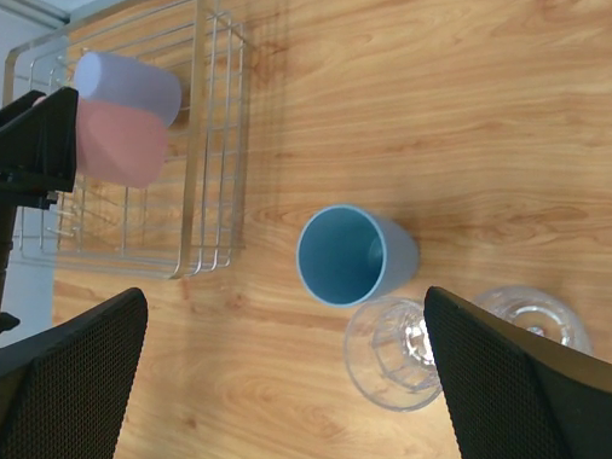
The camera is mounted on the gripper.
- Give an estimate of the distance between pixel (465, 19) and pixel (488, 253). (in meters) Reply in plain English.
- Straight-line distance, pixel (465, 19) to pixel (488, 253): 0.21 m.
- Give an estimate of the distance between pixel (259, 324) and pixel (473, 54). (in meters) Reply in plain English.
- Straight-line distance, pixel (259, 324) to pixel (473, 54): 0.34 m.
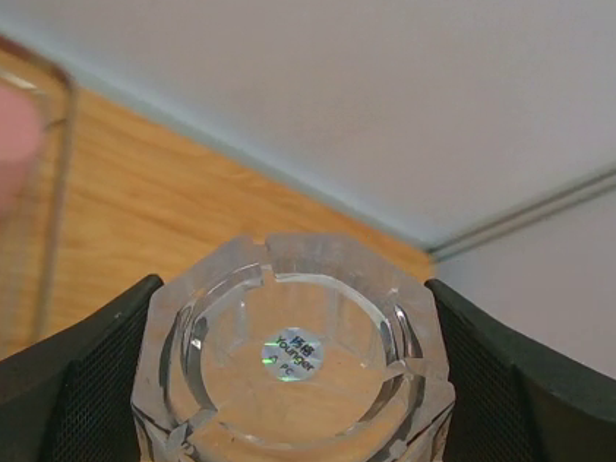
- Give an estimate of the distance between pixel (322, 225) and pixel (615, 398). (in meters) Reply in plain English.
- Straight-line distance, pixel (322, 225) to pixel (615, 398): 0.73 m.
- Give an estimate of the distance between pixel (51, 250) and pixel (328, 350). (in meters) Reply in plain English.
- Straight-line distance, pixel (51, 250) to pixel (328, 350): 0.40 m.
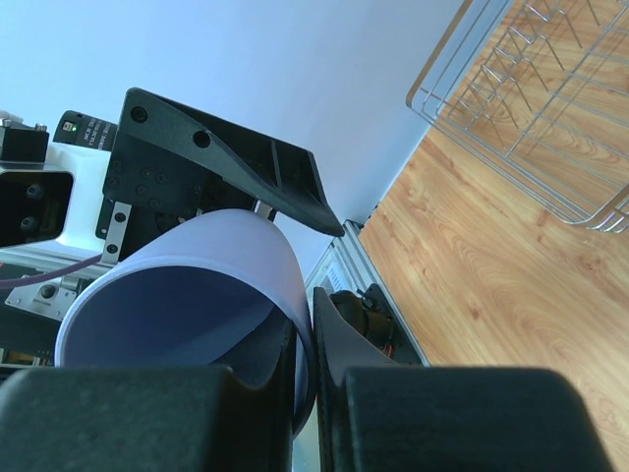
- Give an estimate of the distance between pixel (283, 61) and pixel (449, 241). (in meters) Reply in plain English.
- Straight-line distance, pixel (283, 61) to pixel (449, 241): 0.43 m.
- Give an estimate of the distance between pixel (255, 245) and pixel (346, 53). (in meters) Reply in plain English.
- Straight-line distance, pixel (255, 245) to pixel (346, 53): 0.66 m.
